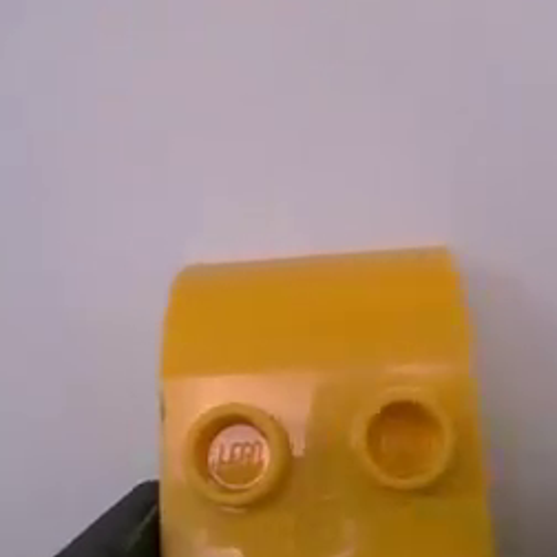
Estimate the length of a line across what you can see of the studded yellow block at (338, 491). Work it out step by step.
Physical size ≈ 3.0 cm
Edges: (161, 494), (484, 490)
Apparent size = √((484 − 161)² + (494 − 490)²) = 323 px
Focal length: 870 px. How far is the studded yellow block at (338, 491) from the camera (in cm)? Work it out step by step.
Distance from the camera = focal length × physical size / apparent size = 870 × 3.0 / 323 = 8.1 cm
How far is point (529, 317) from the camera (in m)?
0.11
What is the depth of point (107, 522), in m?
0.08
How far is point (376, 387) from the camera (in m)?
0.08
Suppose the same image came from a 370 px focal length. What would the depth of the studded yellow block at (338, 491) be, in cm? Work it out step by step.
Distance from the camera = focal length × physical size / apparent size = 370 × 3.0 / 323 = 3.4 cm
